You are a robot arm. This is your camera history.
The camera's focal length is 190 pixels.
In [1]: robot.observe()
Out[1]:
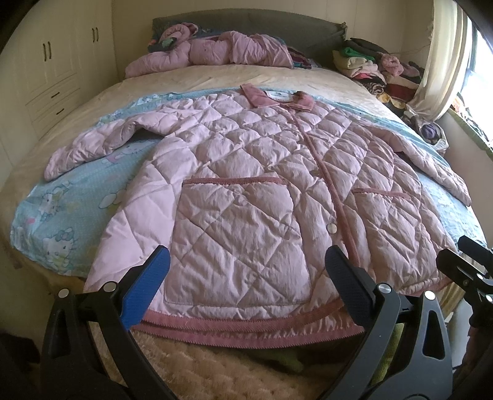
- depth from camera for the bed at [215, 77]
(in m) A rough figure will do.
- 0.86 meters.
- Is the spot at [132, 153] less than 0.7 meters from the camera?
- Yep.
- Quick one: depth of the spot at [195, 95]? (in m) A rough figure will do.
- 0.56 meters.
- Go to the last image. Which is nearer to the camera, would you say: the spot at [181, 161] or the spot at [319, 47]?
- The spot at [181, 161].
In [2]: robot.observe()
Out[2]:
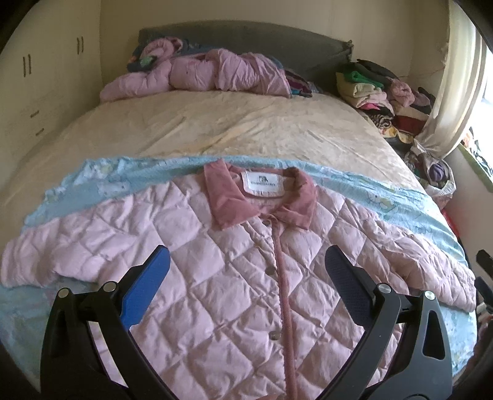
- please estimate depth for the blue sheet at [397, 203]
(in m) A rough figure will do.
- 0.42 meters.
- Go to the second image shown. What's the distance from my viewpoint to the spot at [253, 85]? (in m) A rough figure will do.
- 1.03 meters.
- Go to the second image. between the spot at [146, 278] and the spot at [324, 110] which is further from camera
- The spot at [324, 110].
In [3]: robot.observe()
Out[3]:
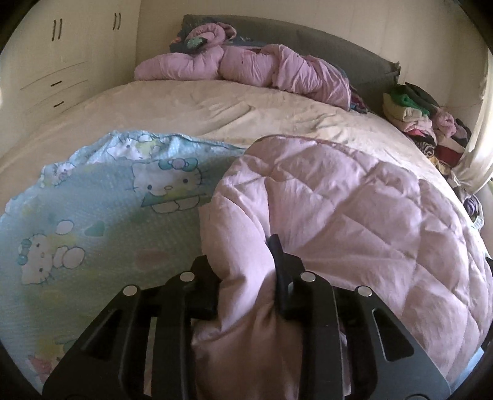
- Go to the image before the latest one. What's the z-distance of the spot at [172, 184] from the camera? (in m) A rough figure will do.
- 0.36 meters.
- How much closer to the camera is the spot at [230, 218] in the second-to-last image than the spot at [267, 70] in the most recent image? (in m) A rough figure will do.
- 0.56 meters.
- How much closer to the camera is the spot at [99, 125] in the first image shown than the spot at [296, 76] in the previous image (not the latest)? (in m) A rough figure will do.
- 0.65 meters.
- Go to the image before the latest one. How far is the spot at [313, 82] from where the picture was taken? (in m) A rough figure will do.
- 1.48 meters.
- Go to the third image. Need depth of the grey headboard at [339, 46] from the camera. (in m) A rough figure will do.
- 1.14 meters.
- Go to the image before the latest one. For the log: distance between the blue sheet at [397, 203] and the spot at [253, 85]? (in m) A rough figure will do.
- 1.02 meters.
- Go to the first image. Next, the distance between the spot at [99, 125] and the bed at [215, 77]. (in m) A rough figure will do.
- 0.65 meters.
